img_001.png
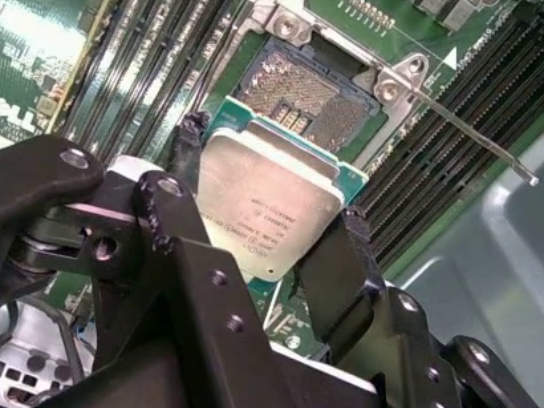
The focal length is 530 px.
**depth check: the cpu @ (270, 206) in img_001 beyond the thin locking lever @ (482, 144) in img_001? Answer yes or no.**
No.

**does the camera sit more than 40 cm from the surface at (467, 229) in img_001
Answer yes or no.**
No.

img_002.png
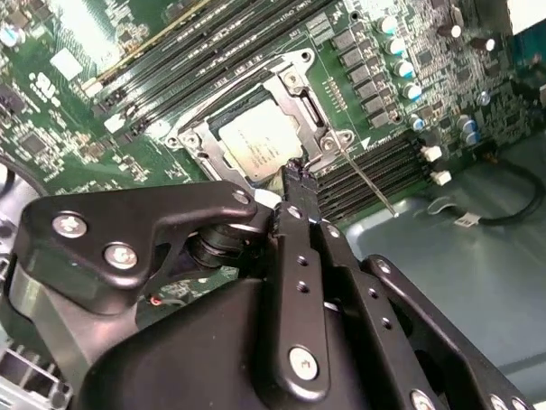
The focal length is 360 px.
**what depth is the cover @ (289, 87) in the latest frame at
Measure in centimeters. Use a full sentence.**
The camera's distance to the cover @ (289, 87) in the latest frame comes out to 20.5 cm.

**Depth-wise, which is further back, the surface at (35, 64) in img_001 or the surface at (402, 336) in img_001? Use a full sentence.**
Out of the surface at (35, 64) in img_001 and the surface at (402, 336) in img_001, the one further from the camera is the surface at (35, 64) in img_001.

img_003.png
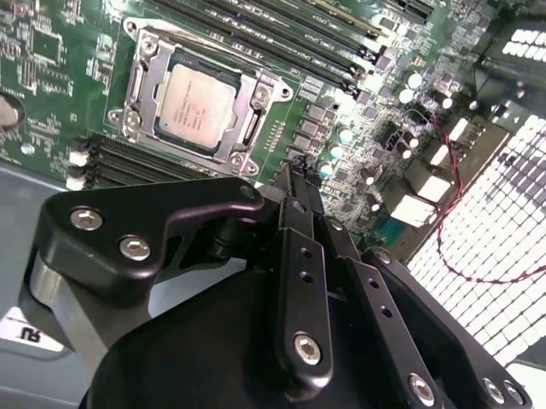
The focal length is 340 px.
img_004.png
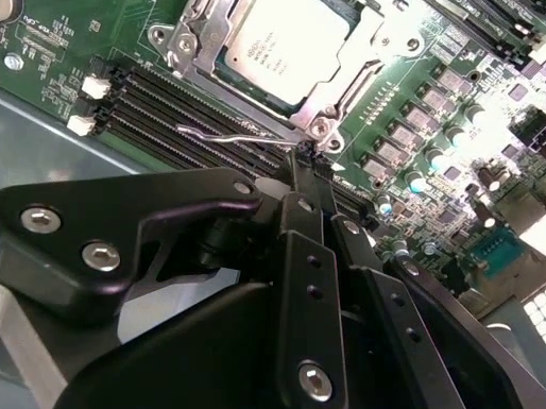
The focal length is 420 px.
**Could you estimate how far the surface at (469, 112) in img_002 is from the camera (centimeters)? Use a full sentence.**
Looking through the camera, the surface at (469, 112) in img_002 is about 22.3 cm away.

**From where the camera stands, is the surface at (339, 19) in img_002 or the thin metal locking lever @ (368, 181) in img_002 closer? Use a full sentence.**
Of the surface at (339, 19) in img_002 and the thin metal locking lever @ (368, 181) in img_002, the camera is closer to the surface at (339, 19) in img_002.

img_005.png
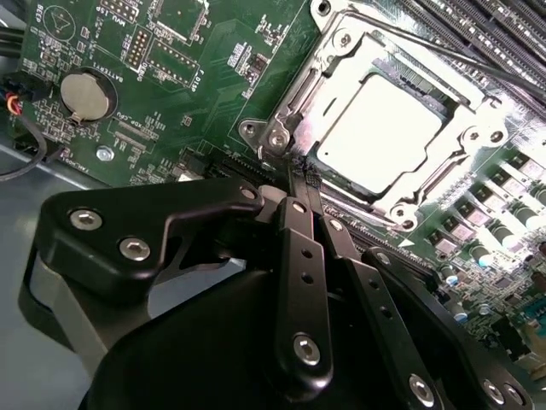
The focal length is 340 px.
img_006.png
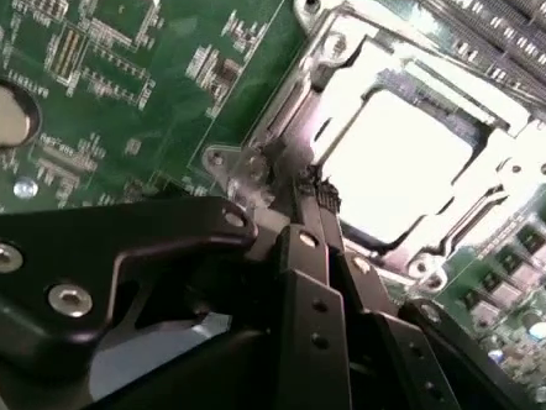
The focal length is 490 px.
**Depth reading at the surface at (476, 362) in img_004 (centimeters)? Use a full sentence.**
The surface at (476, 362) in img_004 lies at roughly 9.5 cm from the camera.

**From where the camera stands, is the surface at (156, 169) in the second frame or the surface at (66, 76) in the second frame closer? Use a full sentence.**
Depth-wise, of the surface at (156, 169) in the second frame and the surface at (66, 76) in the second frame, the nearer is the surface at (66, 76) in the second frame.

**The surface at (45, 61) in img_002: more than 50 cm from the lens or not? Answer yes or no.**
No.

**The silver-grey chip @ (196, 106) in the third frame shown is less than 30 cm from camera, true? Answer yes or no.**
Yes.

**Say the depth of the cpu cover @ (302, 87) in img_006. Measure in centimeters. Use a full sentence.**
The picture puts the cpu cover @ (302, 87) in img_006 at a depth of 14.6 cm.

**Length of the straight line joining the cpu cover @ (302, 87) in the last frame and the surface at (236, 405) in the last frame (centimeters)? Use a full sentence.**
In the real scene, the cpu cover @ (302, 87) in the last frame and the surface at (236, 405) in the last frame are separated by 10.0 cm, point to point.

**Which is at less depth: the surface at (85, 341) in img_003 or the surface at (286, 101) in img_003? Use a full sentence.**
Of the surface at (85, 341) in img_003 and the surface at (286, 101) in img_003, the lower depth value goes to the surface at (85, 341) in img_003.

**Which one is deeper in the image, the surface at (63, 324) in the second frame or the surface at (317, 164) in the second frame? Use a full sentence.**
Of the surface at (317, 164) in the second frame and the surface at (63, 324) in the second frame, the one farther from the camera is the surface at (317, 164) in the second frame.

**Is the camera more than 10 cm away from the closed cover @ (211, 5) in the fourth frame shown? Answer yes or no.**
Yes.

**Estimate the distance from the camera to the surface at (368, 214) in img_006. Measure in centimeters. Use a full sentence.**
Measured from the camera, the surface at (368, 214) in img_006 is 16.4 cm away.

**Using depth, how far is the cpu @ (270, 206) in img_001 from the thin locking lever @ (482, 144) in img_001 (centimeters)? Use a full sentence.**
Taking depth into account, the cpu @ (270, 206) in img_001 and the thin locking lever @ (482, 144) in img_001 are 11.4 cm apart.

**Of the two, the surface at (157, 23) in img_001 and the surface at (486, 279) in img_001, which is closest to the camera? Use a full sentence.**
Out of the surface at (157, 23) in img_001 and the surface at (486, 279) in img_001, closest to the camera is the surface at (157, 23) in img_001.

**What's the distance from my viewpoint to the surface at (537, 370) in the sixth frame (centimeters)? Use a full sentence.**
The surface at (537, 370) in the sixth frame sits 20.6 cm from the camera.

